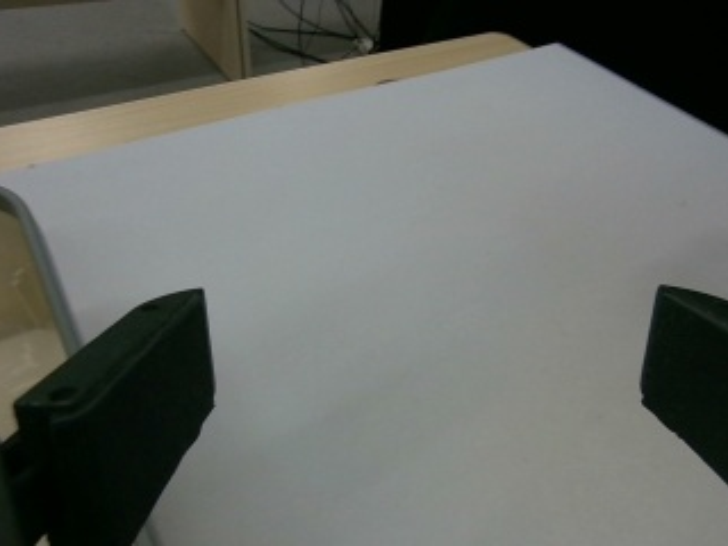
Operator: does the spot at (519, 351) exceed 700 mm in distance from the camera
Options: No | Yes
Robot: No
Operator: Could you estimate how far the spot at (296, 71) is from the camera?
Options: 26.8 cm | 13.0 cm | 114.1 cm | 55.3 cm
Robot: 55.3 cm
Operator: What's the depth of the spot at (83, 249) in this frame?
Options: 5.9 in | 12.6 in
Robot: 12.6 in
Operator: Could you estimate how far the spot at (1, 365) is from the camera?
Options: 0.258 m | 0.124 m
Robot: 0.258 m
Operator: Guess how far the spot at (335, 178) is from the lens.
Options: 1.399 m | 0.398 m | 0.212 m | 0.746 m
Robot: 0.398 m
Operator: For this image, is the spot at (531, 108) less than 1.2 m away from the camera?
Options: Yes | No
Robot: Yes
